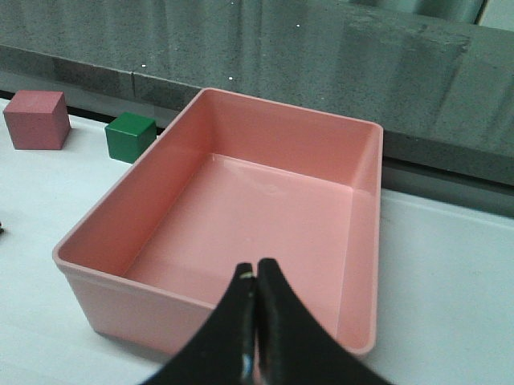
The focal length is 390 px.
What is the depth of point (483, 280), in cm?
45.4
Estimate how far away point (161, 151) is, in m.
0.428
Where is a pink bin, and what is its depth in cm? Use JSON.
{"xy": [249, 180], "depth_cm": 54.3}
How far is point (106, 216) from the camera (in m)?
0.349
